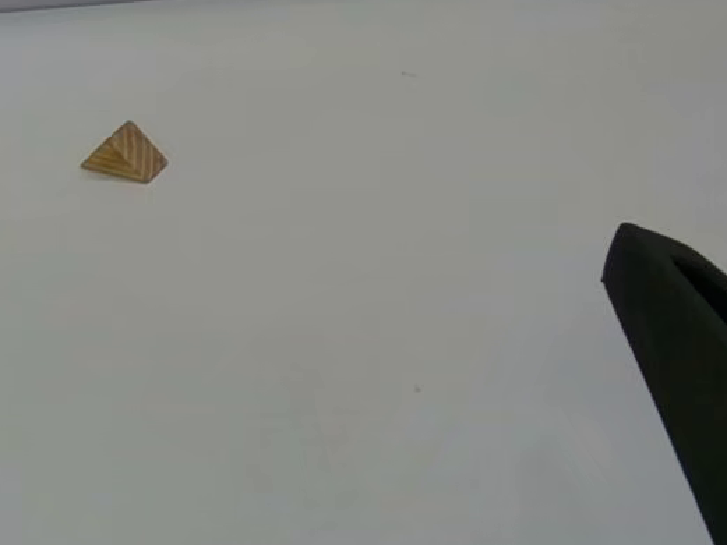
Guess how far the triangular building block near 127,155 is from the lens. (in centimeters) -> 51.3 centimeters
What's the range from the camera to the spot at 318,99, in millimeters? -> 587 millimeters
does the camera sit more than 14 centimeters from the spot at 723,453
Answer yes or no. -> no
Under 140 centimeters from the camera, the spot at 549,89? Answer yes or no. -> yes
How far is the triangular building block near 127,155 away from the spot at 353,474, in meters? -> 0.252 meters
